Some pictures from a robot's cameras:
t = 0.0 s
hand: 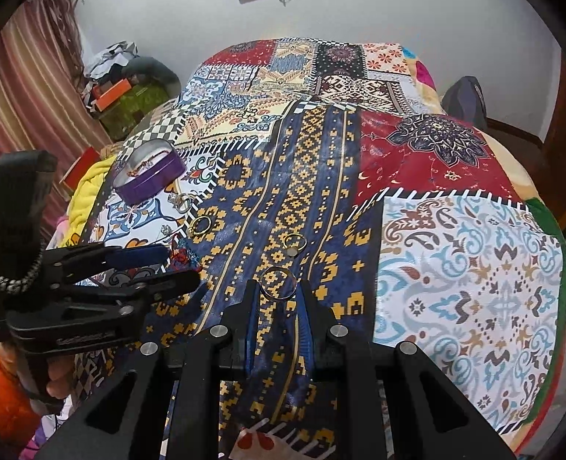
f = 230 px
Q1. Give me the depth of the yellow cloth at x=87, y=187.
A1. It's 44.0 cm away.

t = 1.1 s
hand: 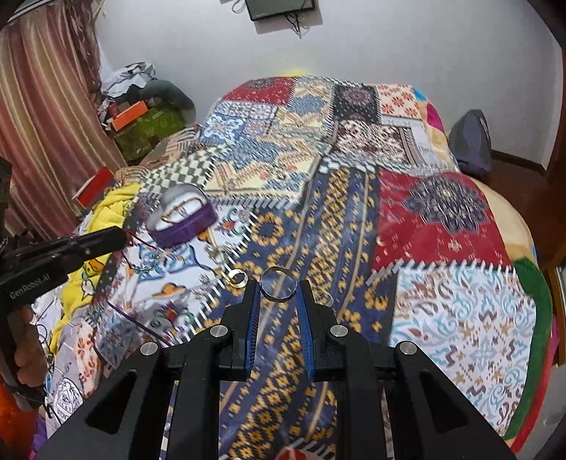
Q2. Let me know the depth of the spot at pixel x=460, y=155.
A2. 96.9 cm or so.

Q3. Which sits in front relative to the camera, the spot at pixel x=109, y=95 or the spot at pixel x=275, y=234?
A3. It looks like the spot at pixel x=275, y=234 is nearer.

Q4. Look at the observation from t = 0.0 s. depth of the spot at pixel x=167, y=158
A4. About 24.1 cm from the camera.

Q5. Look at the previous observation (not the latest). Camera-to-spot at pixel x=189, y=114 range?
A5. Close to 31.1 cm.

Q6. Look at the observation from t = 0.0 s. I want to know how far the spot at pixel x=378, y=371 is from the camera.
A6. 6.3 cm from the camera.

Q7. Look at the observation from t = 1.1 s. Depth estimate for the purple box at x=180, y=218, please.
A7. I'd say 29.2 cm.

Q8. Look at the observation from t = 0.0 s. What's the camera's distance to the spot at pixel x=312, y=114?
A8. I'd estimate 24.0 cm.

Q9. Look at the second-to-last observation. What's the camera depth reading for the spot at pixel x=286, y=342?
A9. The camera is 13.0 cm from the spot at pixel x=286, y=342.

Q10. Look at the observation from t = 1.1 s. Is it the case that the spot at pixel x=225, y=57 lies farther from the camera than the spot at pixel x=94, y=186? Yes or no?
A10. Yes

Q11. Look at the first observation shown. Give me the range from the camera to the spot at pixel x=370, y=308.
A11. I'd estimate 10.0 cm.

